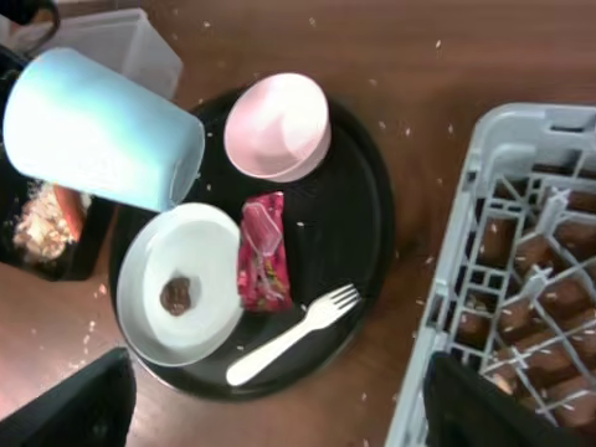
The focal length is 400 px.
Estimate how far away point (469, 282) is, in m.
0.332
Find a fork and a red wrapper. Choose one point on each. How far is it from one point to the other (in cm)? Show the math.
Fork: pixel (335, 302), depth ≈ 38.6 cm
Red wrapper: pixel (265, 287), depth ≈ 40.6 cm
Difference across the image ≈ 6.9 cm
Depth difference = 40.6 − 38.6 = 2.0 cm
Total distance = √(difference across the image² + depth difference²) = √(6.9² + 2.0²) = 7.2 cm
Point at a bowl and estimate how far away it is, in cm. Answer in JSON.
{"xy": [278, 119], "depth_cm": 48.1}
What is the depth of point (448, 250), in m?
0.270
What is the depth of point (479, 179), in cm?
31.4
